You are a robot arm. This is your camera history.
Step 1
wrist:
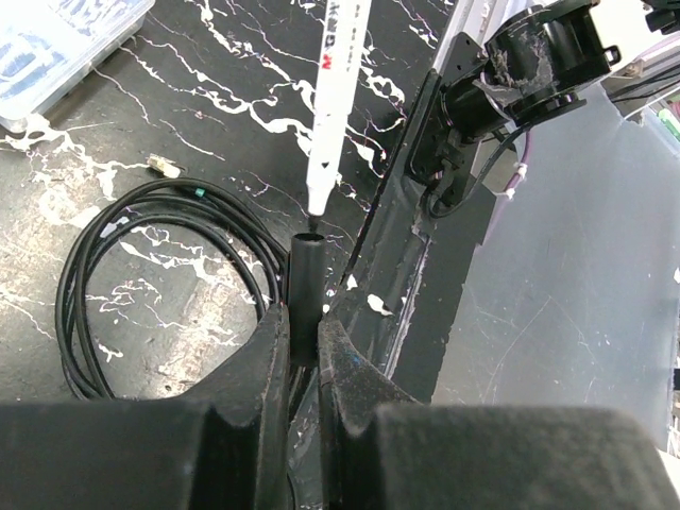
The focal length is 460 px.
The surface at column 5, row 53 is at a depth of 26.2 centimeters.
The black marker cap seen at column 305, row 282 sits 14.0 centimeters from the camera.
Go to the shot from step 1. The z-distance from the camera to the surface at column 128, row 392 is 28.3 centimeters.
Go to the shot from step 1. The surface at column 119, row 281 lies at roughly 29.2 centimeters from the camera.
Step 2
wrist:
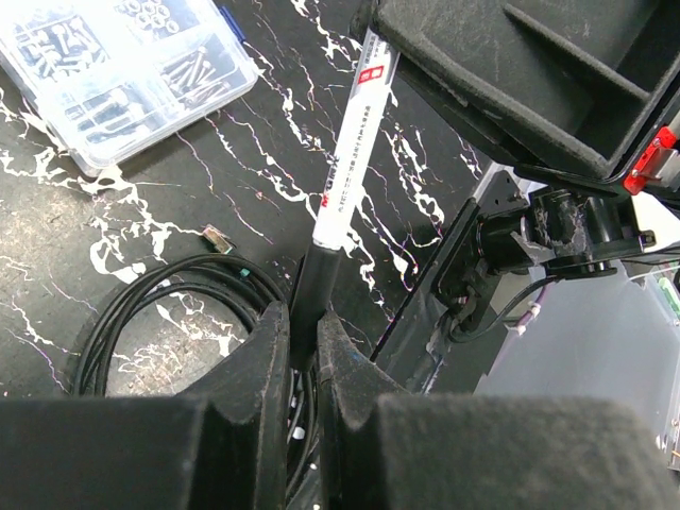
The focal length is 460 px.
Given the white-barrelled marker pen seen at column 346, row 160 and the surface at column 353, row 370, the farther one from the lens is the white-barrelled marker pen seen at column 346, row 160.
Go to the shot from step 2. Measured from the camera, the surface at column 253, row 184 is 35.3 centimeters away.
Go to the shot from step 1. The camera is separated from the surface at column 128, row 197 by 27.8 centimeters.
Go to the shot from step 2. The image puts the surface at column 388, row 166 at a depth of 44.7 centimeters.
